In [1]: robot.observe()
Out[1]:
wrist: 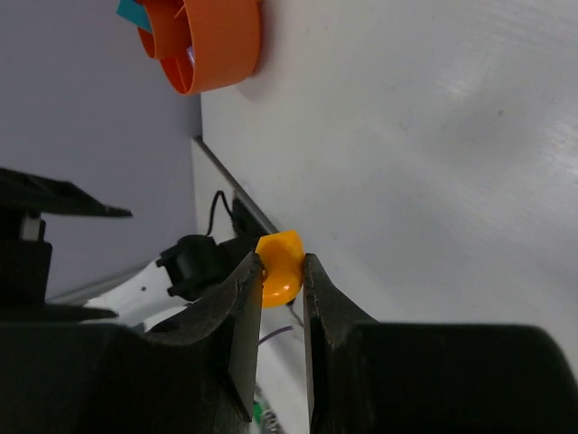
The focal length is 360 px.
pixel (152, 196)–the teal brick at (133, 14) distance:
453 mm
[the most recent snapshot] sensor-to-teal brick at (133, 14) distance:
356 mm
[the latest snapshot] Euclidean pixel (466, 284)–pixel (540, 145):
116 mm
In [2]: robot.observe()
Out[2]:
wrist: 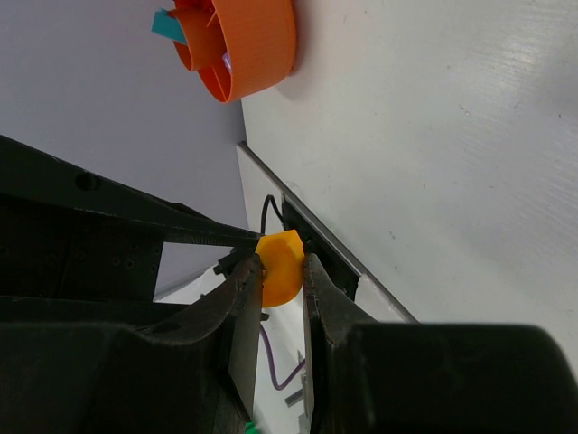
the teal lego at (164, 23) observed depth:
350 mm
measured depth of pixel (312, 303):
90 mm
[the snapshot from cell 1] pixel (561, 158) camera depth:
193 mm
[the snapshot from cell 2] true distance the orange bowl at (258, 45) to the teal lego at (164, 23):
97 mm
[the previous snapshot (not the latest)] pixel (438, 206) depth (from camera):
271 mm
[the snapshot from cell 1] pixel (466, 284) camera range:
269 mm
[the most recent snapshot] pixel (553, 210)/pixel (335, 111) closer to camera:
pixel (553, 210)
